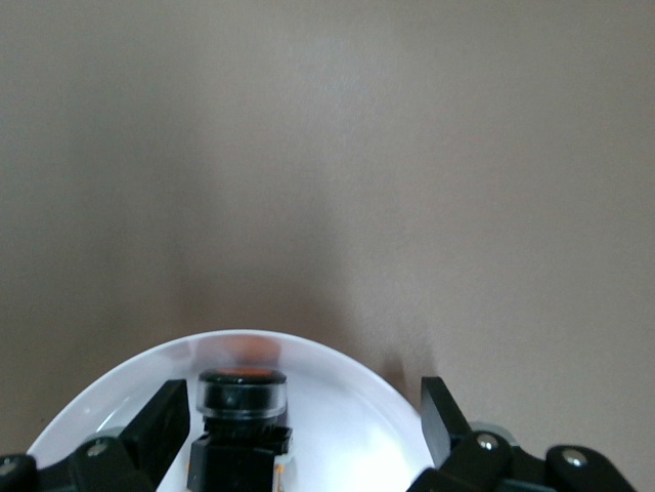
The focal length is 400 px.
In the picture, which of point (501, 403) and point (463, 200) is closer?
point (501, 403)

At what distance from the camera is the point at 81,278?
183 mm

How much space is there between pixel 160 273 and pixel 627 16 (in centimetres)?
29.4

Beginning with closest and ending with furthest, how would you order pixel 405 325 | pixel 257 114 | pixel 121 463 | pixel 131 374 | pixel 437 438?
1. pixel 121 463
2. pixel 437 438
3. pixel 131 374
4. pixel 405 325
5. pixel 257 114

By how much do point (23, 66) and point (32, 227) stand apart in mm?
93

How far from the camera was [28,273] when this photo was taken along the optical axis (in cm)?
18.3

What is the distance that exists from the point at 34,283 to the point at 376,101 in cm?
18.9

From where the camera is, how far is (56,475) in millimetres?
102

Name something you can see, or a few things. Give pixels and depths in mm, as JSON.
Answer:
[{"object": "switch", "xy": [242, 409], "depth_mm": 144}, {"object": "plate", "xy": [353, 409], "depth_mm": 163}]

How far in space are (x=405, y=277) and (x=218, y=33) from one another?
16.9 cm

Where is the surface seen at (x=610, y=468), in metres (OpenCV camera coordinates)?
(0.067, 0.053, 0.094)

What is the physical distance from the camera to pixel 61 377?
172 millimetres

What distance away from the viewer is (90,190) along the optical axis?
0.19m

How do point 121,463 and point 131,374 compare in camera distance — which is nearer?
point 121,463

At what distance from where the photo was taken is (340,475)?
0.518ft

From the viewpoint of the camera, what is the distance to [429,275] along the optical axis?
0.19m

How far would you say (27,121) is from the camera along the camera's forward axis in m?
0.20

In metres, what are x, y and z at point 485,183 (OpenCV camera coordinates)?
(0.079, -0.032, 0.200)
